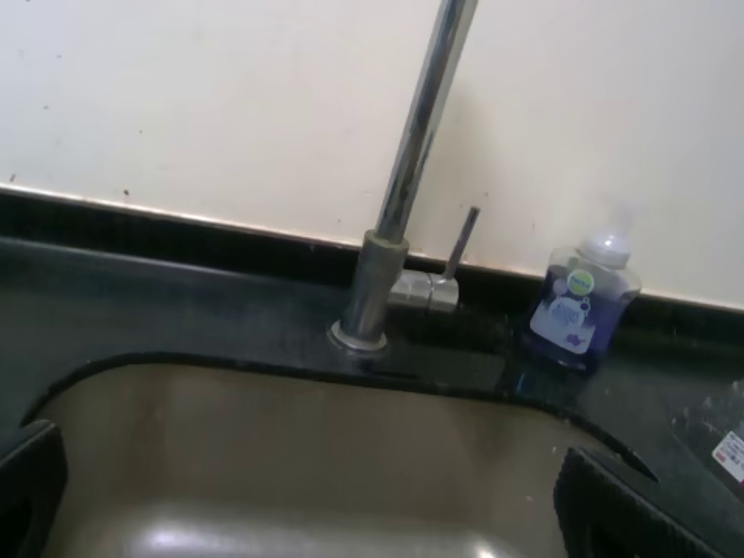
Which is nearer the fingertip pads, the faucet at column 414, row 172 or the soap bottle at column 577, row 295?
Answer: faucet
